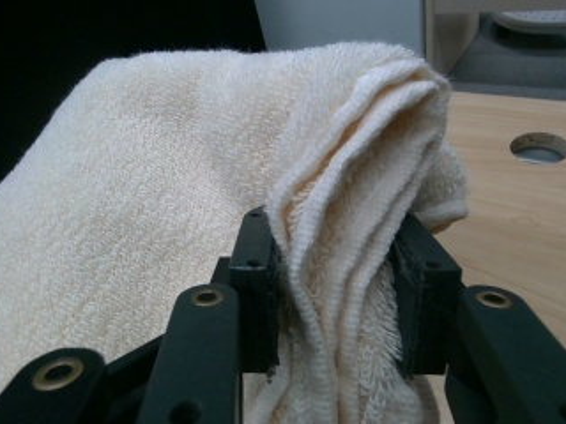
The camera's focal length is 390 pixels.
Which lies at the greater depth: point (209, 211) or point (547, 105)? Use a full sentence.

Looking at point (209, 211) and point (547, 105), the one further back is point (547, 105).

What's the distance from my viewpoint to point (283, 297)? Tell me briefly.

Point (283, 297) lies at roughly 84 mm from the camera.

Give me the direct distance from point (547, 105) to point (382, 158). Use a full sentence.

A straight line from point (547, 105) to point (382, 158) would be 418 mm long.

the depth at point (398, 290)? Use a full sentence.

From the viewpoint of this photo, point (398, 290) is 80 mm away.

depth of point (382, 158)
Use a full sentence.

In this image, the depth of point (382, 158) is roughly 81 mm.

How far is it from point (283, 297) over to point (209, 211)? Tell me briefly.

The estimated distance from point (209, 211) to point (283, 297) is 34 mm.

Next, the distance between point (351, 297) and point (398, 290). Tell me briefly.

The 3D distance between point (351, 297) and point (398, 290) comes to 11 mm.

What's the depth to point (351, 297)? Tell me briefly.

The camera's distance to point (351, 297) comes out to 78 mm.

